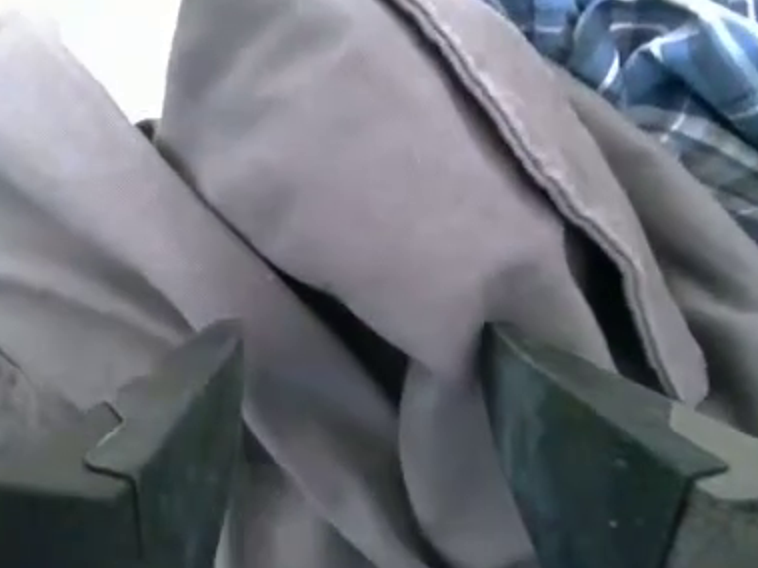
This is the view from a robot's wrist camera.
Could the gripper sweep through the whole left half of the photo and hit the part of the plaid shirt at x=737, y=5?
no

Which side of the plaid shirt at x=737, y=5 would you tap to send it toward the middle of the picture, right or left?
right

